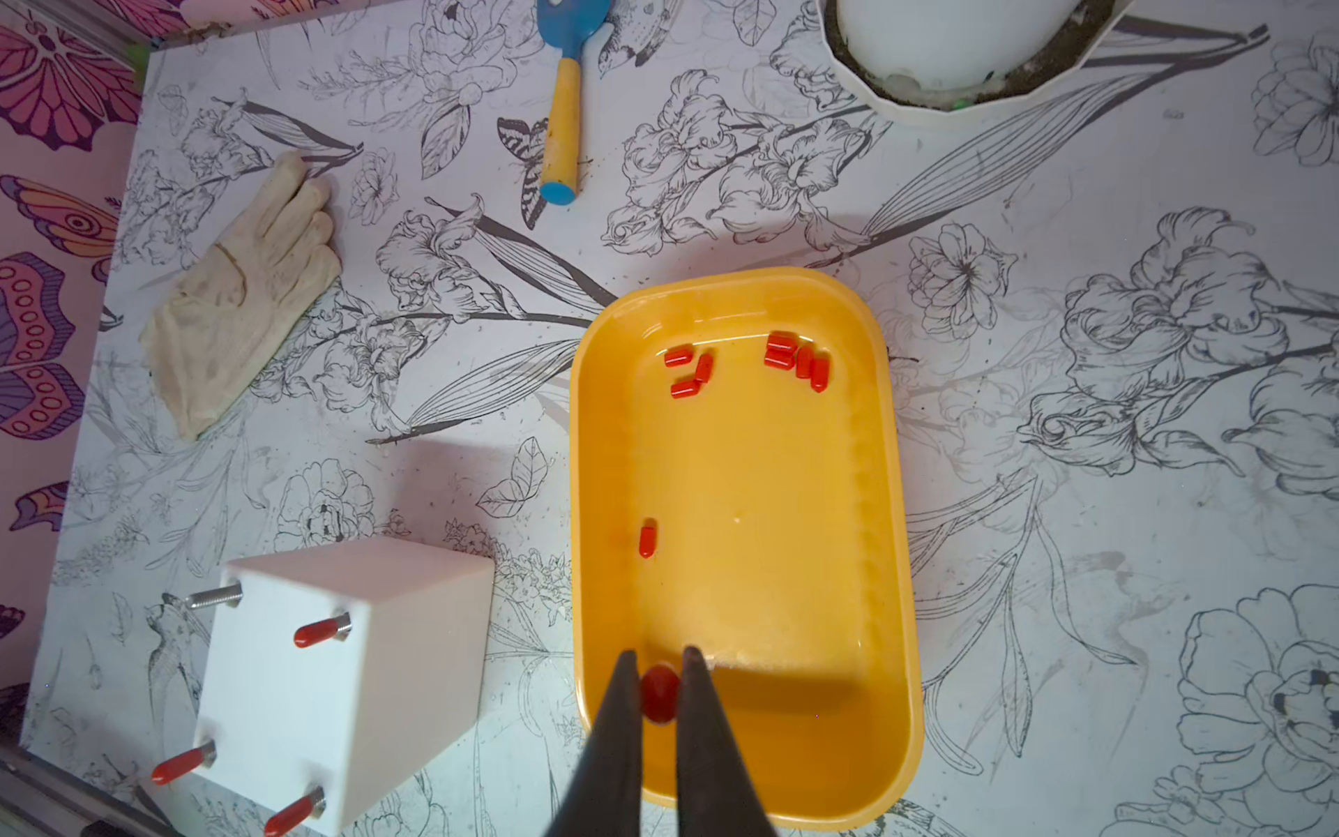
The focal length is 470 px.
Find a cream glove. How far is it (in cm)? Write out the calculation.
Location: (239, 290)
Opposite edges: (159, 396), (329, 193)
Size in the image = √((329 − 159)² + (396 − 193)²) = 265 px
True size ≈ 24.7 cm
Distance from the camera = focal length × true size ÷ size in the image = 470 × 24.7 ÷ 265 = 43.8 cm
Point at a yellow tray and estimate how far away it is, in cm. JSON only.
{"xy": [760, 471], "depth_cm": 29.3}
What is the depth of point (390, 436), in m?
0.382
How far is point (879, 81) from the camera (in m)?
0.293
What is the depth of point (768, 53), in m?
0.324
